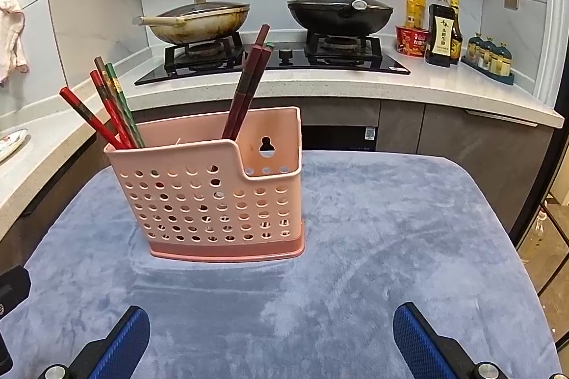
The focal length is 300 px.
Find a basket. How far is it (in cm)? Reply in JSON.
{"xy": [206, 197], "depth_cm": 27.4}
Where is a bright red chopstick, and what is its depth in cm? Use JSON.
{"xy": [69, 97], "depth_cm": 18.9}
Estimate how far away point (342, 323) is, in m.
0.262
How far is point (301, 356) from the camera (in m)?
0.243
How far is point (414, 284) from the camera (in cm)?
28.4
